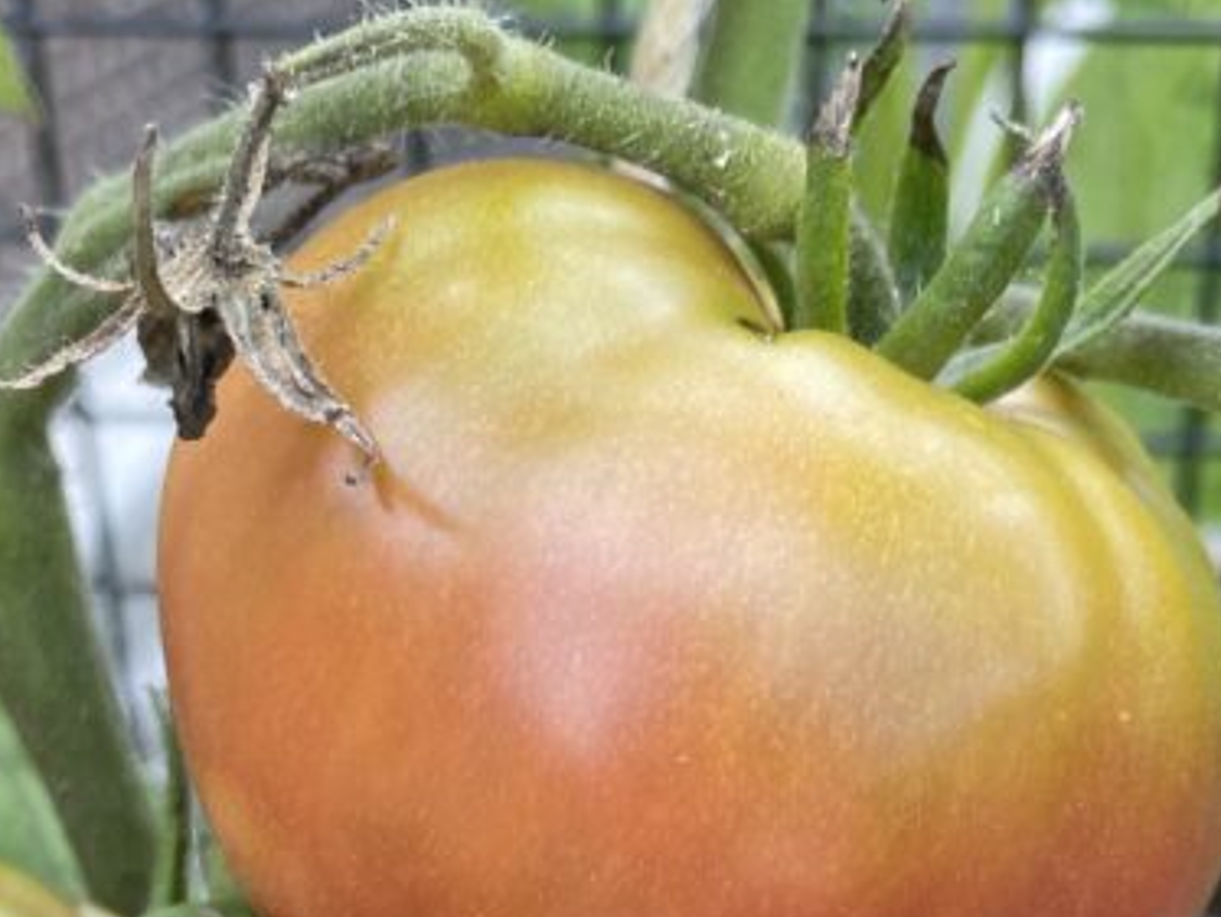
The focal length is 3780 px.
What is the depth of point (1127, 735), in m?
0.320
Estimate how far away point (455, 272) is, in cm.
32.4
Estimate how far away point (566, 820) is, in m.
0.314
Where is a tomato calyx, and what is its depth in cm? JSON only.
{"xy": [210, 292], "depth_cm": 31.9}
